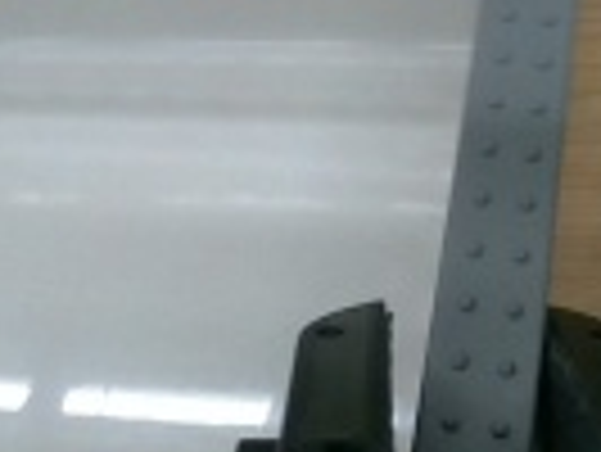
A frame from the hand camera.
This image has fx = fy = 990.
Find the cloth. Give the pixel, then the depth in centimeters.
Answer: Can't see any cloth
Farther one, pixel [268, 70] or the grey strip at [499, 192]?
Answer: pixel [268, 70]
